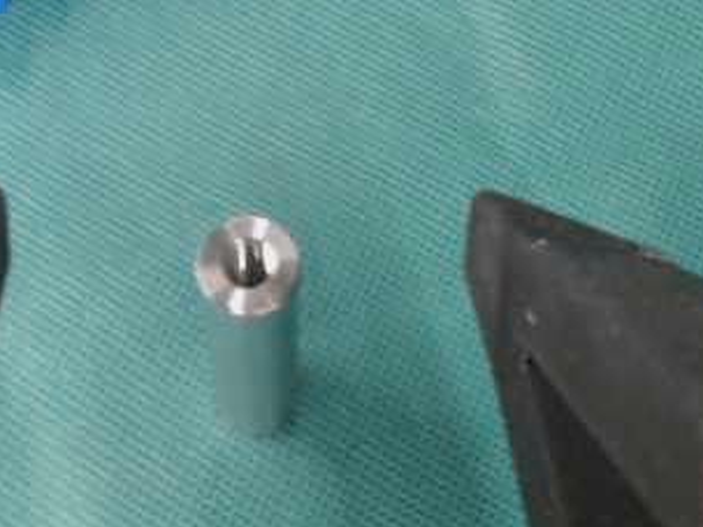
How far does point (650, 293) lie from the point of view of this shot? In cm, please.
12.2 centimeters
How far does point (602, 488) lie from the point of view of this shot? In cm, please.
12.9 centimeters
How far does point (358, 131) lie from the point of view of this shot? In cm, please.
22.7 centimeters
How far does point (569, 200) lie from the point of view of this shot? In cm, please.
22.4 centimeters
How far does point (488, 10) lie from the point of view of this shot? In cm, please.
23.6 centimeters
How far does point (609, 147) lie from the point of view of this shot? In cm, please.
22.7 centimeters
